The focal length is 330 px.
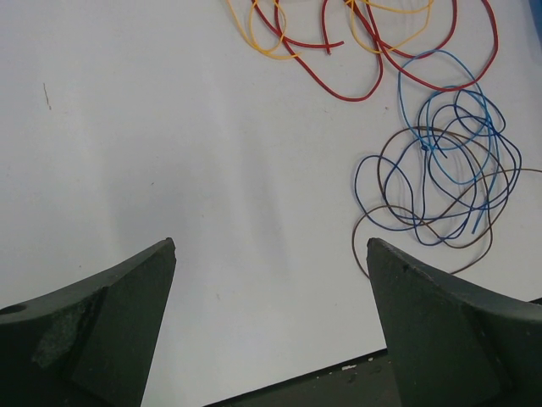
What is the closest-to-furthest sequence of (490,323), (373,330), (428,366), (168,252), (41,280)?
(490,323), (428,366), (168,252), (41,280), (373,330)

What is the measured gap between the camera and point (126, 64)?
12.35 inches

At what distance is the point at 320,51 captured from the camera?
35.0 cm

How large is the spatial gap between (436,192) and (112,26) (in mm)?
373

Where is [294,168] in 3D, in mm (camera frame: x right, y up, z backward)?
(21, 38, -337)

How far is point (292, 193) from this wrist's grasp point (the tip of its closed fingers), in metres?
0.189

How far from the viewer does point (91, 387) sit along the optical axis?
0.082m

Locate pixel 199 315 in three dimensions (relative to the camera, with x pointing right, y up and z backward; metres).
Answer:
(-0.070, -0.104, -0.312)

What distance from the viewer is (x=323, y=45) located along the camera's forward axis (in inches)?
13.49

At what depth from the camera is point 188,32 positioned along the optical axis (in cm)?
32.6

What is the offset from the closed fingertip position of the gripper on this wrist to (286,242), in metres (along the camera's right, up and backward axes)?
(0.015, -0.018, -0.182)

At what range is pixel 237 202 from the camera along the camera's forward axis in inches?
12.78

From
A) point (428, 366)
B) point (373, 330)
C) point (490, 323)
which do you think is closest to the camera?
point (490, 323)

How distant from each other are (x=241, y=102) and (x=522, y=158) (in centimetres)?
33.4

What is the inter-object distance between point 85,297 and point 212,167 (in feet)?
0.810

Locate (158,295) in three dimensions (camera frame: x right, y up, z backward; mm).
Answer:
(-44, -34, -127)

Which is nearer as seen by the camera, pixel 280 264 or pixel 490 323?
pixel 490 323

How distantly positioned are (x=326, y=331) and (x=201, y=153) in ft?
0.711

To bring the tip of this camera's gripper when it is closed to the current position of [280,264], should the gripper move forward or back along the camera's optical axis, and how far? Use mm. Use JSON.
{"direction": "forward", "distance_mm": 179}

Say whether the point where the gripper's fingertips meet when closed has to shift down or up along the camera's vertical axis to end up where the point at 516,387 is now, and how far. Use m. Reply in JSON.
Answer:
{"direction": "down", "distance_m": 0.017}

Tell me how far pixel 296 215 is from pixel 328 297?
0.088 m

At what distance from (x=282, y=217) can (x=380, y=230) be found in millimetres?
107

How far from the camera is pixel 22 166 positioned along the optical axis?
11.52 inches

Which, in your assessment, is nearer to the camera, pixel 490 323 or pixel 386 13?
pixel 490 323

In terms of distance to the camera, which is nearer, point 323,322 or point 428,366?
point 428,366

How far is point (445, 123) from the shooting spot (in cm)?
37.0

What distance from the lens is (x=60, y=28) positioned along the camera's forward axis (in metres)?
0.305
